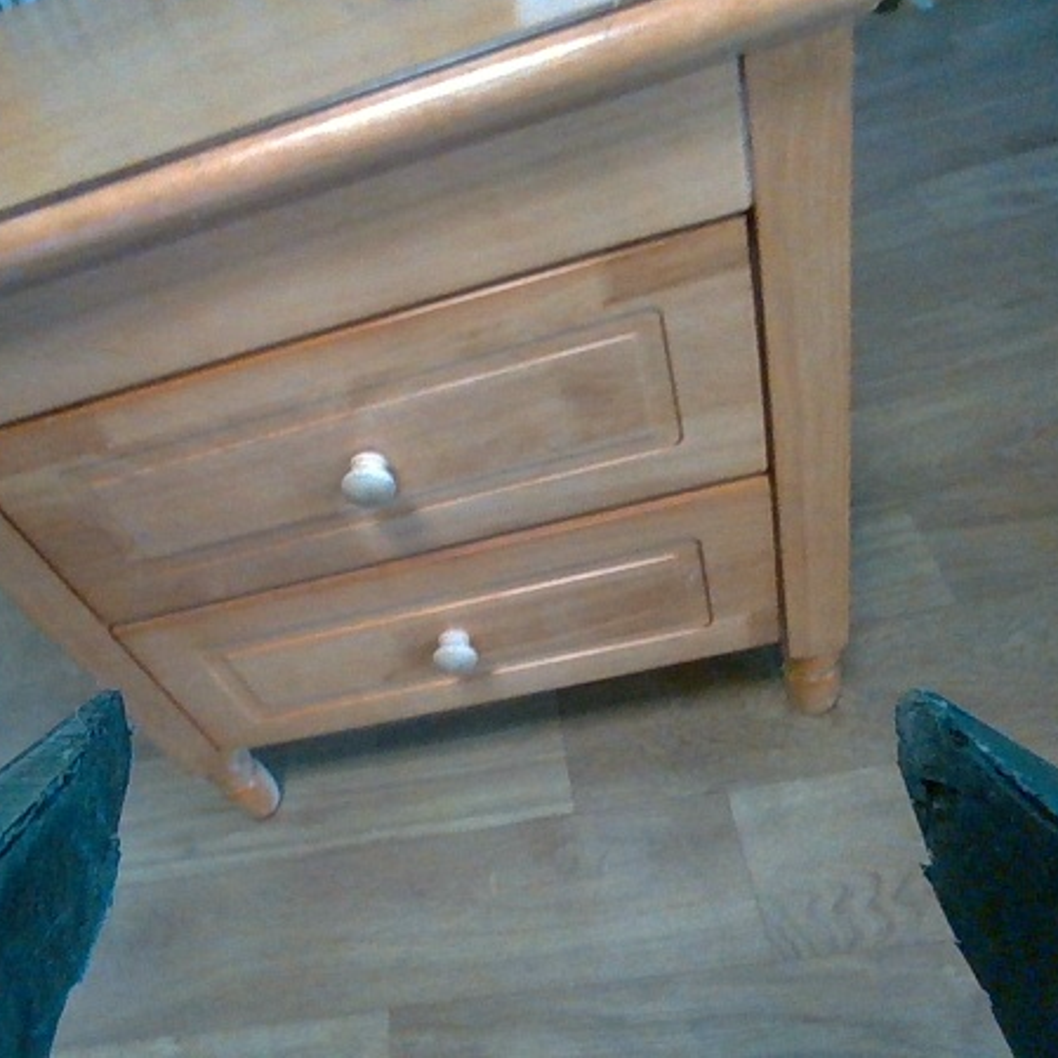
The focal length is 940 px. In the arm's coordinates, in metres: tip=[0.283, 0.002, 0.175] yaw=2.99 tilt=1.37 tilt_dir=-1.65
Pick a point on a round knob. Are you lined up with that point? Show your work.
Round knob: pixel (366, 486)
Going straight down, the gripper lands: below the picture
Error right in the picture ≈ -0.100 m
Error up in the picture ≈ 0.270 m
Picture right, in the arm's axes = (cos(yaw), sin(yaw)) = (cos(2.99), sin(2.99)) = (-0.989, 0.151)
Picture up, in the arm's axes = (-sin(yaw), cos(yaw)) = (-0.151, -0.989)
Move = error right * picture right + error up * picture up = -0.100 * (-0.989, 0.151) + 0.270 * (-0.151, -0.989) = (0.058, -0.282) m
Goal = tip + move = (0.283, 0.002) + (0.058, -0.282) = (0.341, -0.280) m
Length of the move = sqrt(0.058^2 + (-0.282)^2) = 0.288 m
Lined up (within 0.02 m)? 0.288 >= 0.02, so no
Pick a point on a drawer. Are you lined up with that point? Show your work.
Drawer: pixel (592, 385)
Going straight down, the gripper lands: below the picture
Error right in the picture ≈ 0.011 m
Error up in the picture ≈ 0.290 m
Picture right, in the arm's axes = (cos(yaw), sin(yaw)) = (cos(2.99), sin(2.99)) = (-0.989, 0.151)
Picture up, in the arm's axes = (-sin(yaw), cos(yaw)) = (-0.151, -0.989)
Move = error right * picture right + error up * picture up = 0.011 * (-0.989, 0.151) + 0.290 * (-0.151, -0.989) = (-0.055, -0.285) m
Goal = tip + move = (0.283, 0.002) + (-0.055, -0.285) = (0.228, -0.283) m
Length of the move = sqrt((-0.055)^2 + (-0.285)^2) = 0.290 m
Lined up (within 0.02 m)? 0.290 >= 0.02, so no
